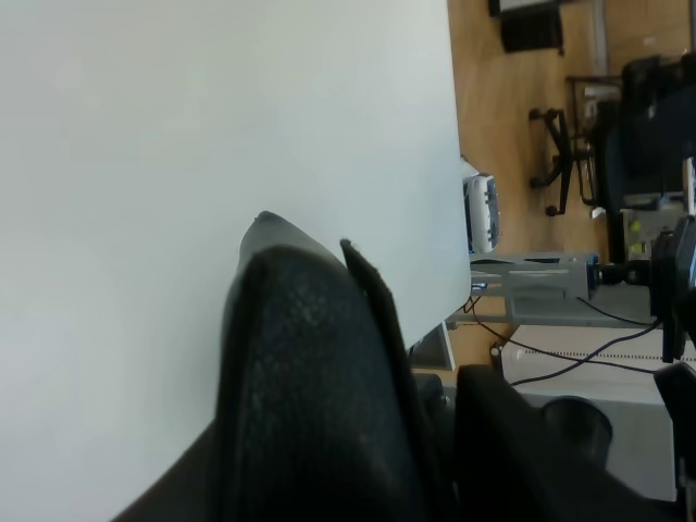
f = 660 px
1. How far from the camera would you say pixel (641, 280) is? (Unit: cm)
roughly 101.5 centimetres
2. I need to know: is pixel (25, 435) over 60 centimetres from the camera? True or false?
false
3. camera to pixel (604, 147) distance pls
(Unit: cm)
roughly 338.7 centimetres
